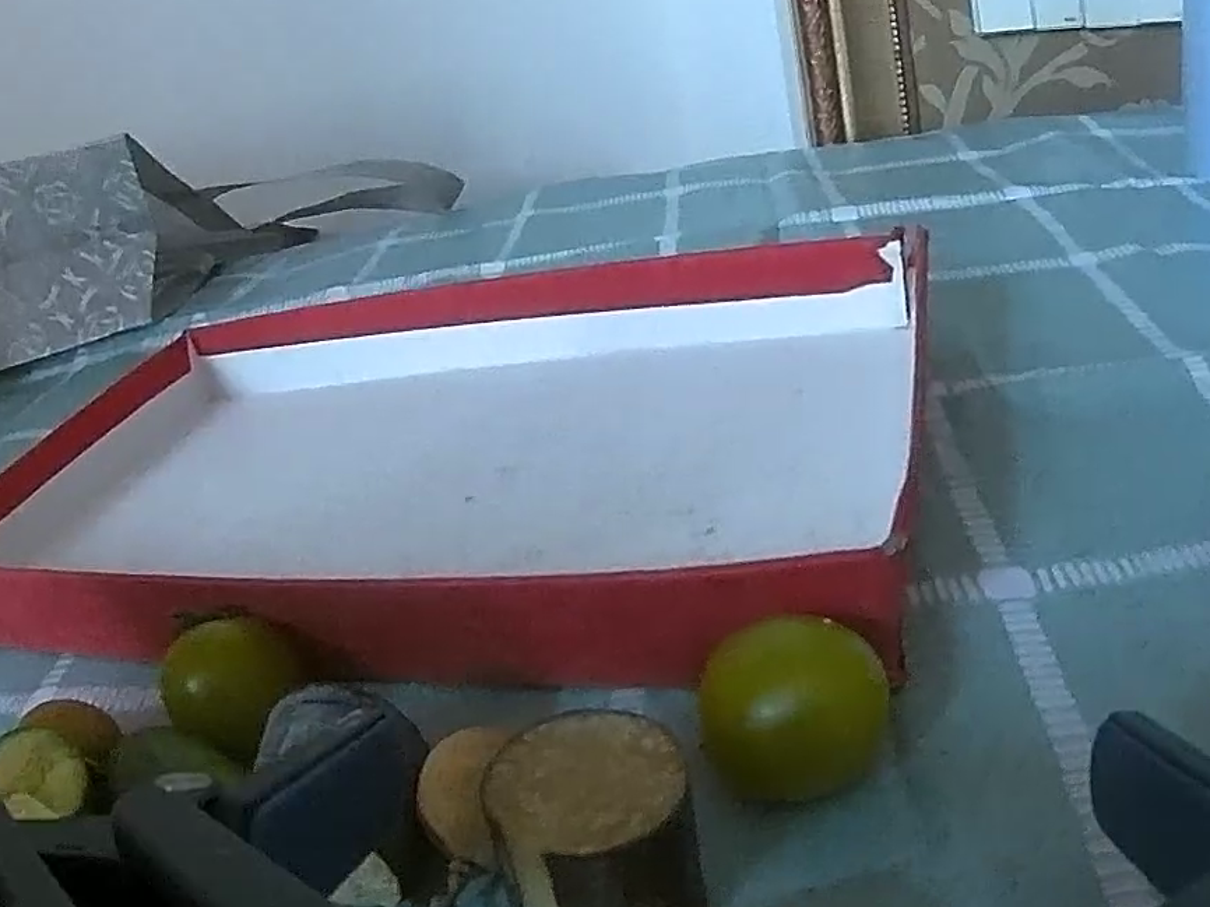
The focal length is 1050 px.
Q: Horizontally in the photo, is the path from the green round fruit seen at (x=797, y=686) to the cut brown stub seen at (x=587, y=800) to the right or to the left?
A: Left.
Q: quick depth q: does the red box seen at (x=744, y=396) need to go farther from the cam or closer to the cam to get to the cut brown stub seen at (x=587, y=800)?
A: Closer.
Q: To reach where the green round fruit seen at (x=797, y=686) sits, must the red box seen at (x=744, y=396) move closer to the camera or farther from the camera?
A: Closer.
Q: In the image, should the red box seen at (x=744, y=396) move up or down to reach the cut brown stub seen at (x=587, y=800)?
A: Down.
Q: Would the green round fruit seen at (x=797, y=686) be too wide to fit between fingers spread 5 centimeters apart? (Y/N)
A: N.
Q: The red box seen at (x=744, y=396) remains still. In the picture, must the green round fruit seen at (x=797, y=686) travel down or up to get to it?
A: Up.
